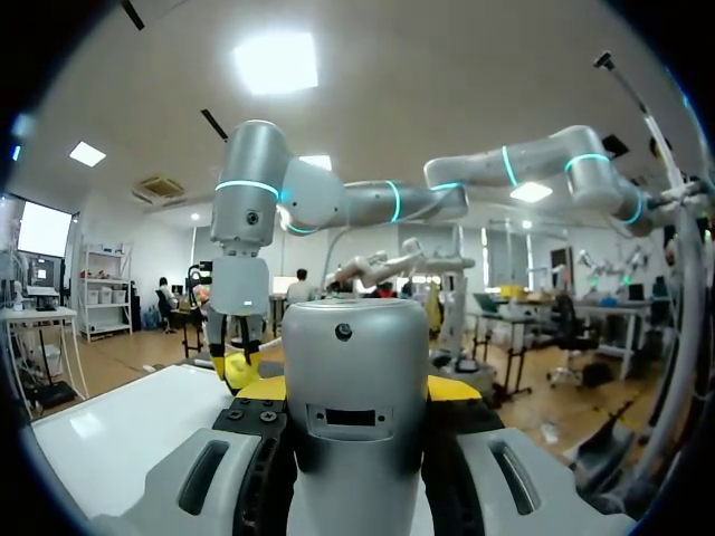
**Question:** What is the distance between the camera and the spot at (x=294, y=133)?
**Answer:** 86.8 in

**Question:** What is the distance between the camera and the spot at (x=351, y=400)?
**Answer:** 2.5 in

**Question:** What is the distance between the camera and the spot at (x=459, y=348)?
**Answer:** 78.8 in

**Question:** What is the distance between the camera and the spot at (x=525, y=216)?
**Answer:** 164.9 in

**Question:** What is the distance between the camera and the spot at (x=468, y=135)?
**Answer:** 83.6 in

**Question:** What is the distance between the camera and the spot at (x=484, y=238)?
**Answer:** 197.1 in

